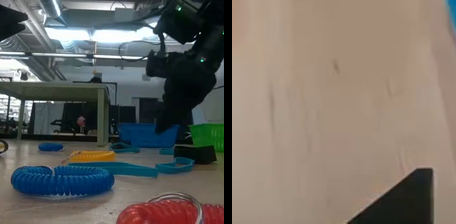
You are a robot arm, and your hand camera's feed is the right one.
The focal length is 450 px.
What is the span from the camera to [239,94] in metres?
0.167

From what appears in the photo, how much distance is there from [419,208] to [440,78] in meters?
0.075

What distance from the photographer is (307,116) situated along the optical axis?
0.520 ft

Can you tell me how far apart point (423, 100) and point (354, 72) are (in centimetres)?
2.6

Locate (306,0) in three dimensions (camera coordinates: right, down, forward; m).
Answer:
(-0.013, -0.039, 0.167)

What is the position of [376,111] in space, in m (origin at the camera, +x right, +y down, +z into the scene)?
(0.011, 0.000, 0.152)

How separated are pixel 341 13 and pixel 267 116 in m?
0.044

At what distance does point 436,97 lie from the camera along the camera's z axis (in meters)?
0.147

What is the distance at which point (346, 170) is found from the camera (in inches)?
5.95

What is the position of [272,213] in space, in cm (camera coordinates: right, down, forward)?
(-2.2, 3.3, 15.6)

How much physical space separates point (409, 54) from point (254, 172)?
0.211ft

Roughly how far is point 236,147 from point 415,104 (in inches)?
2.42

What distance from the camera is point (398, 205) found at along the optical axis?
0.082 meters

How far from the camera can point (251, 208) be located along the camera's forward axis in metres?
0.158

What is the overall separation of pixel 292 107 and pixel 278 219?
0.121 feet

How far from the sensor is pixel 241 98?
167mm

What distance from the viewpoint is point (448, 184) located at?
0.460ft

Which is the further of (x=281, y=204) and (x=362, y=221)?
(x=281, y=204)

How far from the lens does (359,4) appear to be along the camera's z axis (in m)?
0.161
